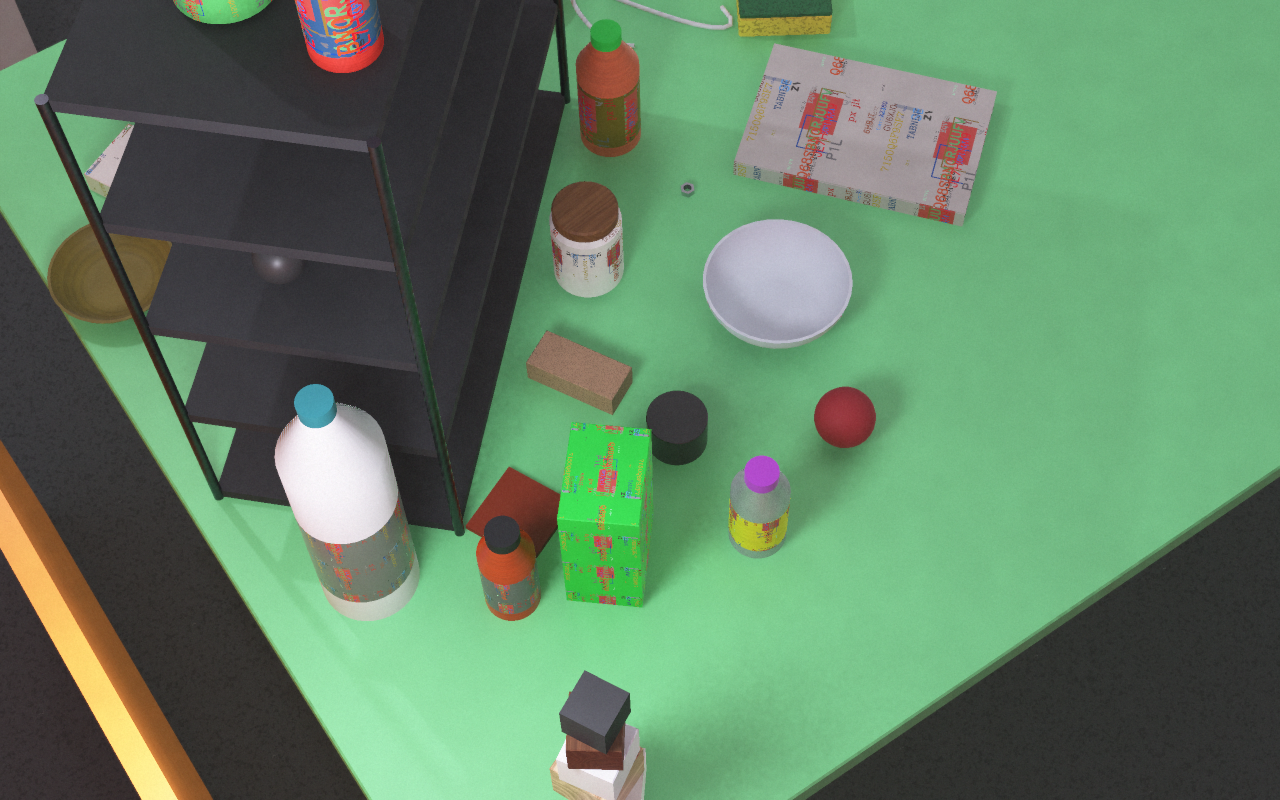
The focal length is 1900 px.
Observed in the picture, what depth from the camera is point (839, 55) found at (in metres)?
2.008

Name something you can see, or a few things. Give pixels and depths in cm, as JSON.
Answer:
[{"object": "cylinder", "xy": [677, 427], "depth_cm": 173.5}, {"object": "bottle", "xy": [759, 508], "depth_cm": 163.8}]

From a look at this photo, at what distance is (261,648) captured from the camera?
2570 millimetres

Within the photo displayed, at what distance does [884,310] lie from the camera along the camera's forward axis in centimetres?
184.5

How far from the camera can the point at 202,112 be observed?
1.256 m

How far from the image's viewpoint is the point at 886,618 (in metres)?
1.681

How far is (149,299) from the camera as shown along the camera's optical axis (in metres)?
1.857

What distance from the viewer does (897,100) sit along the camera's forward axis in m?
1.950

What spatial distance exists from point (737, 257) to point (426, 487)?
381mm

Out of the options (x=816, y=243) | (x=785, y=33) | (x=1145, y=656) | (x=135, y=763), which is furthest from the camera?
(x=1145, y=656)

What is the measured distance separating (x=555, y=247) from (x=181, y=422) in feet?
1.296

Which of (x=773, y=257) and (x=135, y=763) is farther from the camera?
(x=773, y=257)

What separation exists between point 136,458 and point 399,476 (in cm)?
109.4

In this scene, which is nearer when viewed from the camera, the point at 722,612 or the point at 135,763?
the point at 135,763

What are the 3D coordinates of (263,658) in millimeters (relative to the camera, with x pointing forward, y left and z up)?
(2562, 507, -348)

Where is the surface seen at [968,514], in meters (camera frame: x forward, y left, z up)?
(1.732, -0.299, -0.104)

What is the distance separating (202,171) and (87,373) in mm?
1478

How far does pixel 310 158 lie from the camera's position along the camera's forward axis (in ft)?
4.627
